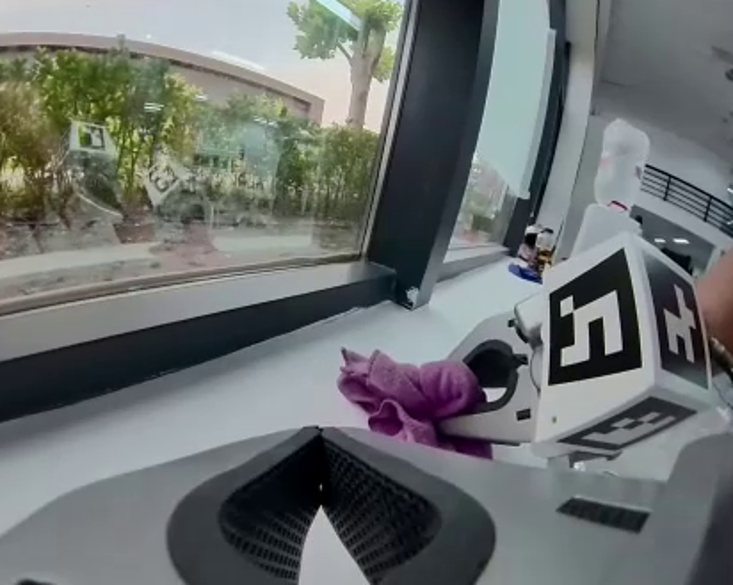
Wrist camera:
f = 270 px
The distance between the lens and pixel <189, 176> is 23 cm.
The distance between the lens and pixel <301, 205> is 36 cm.
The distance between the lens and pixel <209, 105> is 21 cm.
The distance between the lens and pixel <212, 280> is 26 cm.
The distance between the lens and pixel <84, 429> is 11 cm.
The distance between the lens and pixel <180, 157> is 21 cm.
